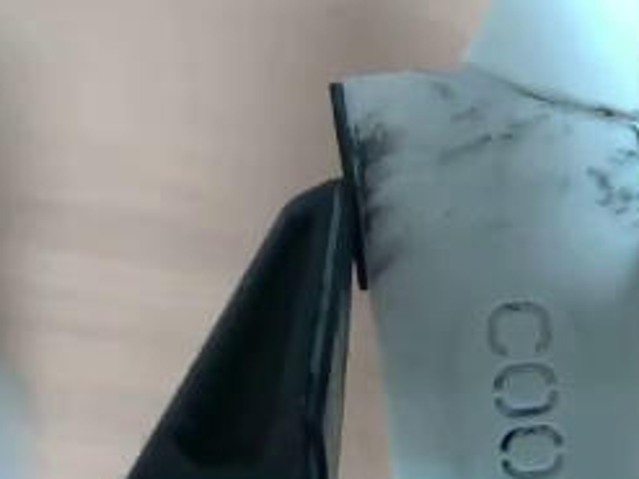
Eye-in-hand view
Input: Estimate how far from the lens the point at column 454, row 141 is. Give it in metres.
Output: 0.125
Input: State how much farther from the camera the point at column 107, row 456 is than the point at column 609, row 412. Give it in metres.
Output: 0.247
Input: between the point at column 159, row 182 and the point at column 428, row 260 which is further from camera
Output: point at column 159, row 182
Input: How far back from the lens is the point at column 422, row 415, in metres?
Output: 0.126
